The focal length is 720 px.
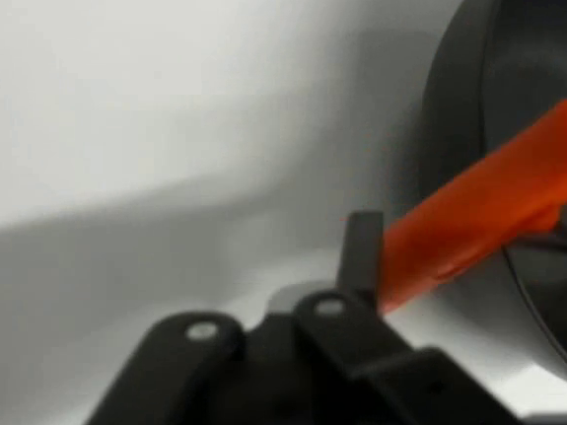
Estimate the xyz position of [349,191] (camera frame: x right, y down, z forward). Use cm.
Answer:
(2.2, -0.7, 24.0)

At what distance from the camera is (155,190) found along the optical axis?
0.204 metres

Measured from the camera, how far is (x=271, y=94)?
228 mm

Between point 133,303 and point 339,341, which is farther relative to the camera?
point 133,303

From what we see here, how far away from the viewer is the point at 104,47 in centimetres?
20.3

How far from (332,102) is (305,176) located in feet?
0.093

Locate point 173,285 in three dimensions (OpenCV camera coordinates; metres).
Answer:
(-0.029, 0.020, 0.204)

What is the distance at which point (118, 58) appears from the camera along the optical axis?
20.5cm

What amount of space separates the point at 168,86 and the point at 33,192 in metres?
0.046

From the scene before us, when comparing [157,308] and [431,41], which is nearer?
[157,308]

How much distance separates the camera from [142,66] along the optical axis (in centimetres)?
20.7

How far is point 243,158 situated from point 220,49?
0.032m

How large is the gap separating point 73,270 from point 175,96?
0.055m

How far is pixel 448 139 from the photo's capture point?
20.5cm

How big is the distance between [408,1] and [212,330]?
186 millimetres

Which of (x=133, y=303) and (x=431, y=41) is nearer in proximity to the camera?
(x=133, y=303)

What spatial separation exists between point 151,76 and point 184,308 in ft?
0.209

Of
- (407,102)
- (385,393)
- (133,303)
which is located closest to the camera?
(385,393)

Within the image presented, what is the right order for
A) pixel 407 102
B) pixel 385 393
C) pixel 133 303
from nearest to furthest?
pixel 385 393 → pixel 133 303 → pixel 407 102

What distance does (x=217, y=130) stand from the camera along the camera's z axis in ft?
0.709

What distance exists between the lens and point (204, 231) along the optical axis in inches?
8.27

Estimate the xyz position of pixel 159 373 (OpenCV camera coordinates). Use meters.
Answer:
(-0.017, 0.022, 0.104)

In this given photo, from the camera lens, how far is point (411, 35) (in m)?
0.262
